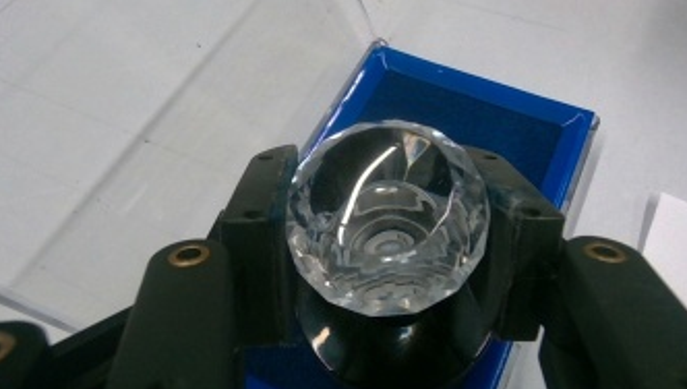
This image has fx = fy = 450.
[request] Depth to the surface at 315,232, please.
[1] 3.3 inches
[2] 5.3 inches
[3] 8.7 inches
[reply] [1]
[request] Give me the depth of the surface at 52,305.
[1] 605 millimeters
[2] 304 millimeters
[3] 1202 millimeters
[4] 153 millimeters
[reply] [4]
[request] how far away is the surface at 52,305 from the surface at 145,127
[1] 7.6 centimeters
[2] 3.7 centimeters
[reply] [1]
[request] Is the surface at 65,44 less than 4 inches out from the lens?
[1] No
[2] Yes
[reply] [1]
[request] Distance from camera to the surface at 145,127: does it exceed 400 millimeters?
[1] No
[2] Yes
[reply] [1]
